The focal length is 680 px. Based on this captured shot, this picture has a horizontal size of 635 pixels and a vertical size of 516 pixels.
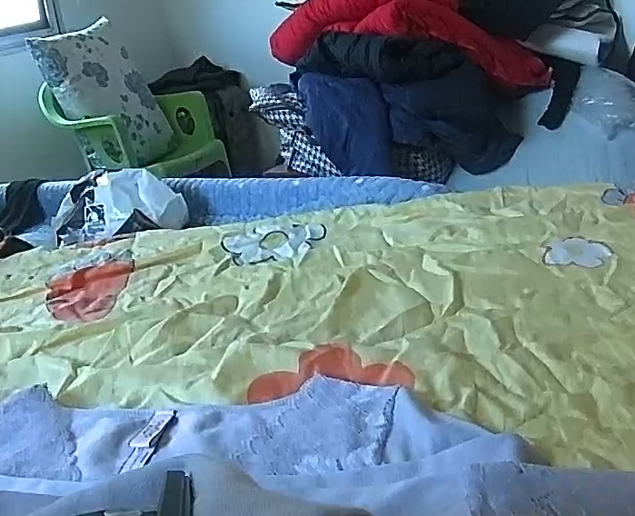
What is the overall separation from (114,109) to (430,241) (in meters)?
1.76

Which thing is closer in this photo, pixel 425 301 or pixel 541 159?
pixel 425 301

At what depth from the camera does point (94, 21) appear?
2.51m

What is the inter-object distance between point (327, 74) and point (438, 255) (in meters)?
1.16

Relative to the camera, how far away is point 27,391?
40.1 centimetres

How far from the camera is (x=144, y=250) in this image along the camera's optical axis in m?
0.70

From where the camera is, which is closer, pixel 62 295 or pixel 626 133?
pixel 62 295

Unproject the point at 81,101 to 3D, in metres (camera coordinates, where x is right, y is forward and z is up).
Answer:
(-0.743, 2.053, 0.519)

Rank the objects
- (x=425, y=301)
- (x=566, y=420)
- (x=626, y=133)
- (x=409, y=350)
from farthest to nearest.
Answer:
1. (x=626, y=133)
2. (x=425, y=301)
3. (x=409, y=350)
4. (x=566, y=420)

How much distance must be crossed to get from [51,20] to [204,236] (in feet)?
6.80

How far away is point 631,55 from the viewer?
1754 mm

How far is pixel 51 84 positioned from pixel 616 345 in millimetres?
2072

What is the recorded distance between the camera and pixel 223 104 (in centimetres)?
254.9

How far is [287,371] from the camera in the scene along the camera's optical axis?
41.1 cm

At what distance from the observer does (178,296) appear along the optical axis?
22.25 inches

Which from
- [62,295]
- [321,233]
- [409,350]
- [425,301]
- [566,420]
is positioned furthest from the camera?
[321,233]

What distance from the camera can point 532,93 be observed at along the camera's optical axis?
62.65 inches

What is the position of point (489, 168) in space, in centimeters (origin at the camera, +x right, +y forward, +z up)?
(41.2, 157.1, 21.5)

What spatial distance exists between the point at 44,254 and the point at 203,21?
220.8 cm

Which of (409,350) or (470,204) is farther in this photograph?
(470,204)

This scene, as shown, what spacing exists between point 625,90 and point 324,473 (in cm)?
150.7

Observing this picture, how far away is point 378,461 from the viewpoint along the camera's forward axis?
1.038 ft

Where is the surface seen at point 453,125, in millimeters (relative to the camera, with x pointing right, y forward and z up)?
(312, 1494, 299)
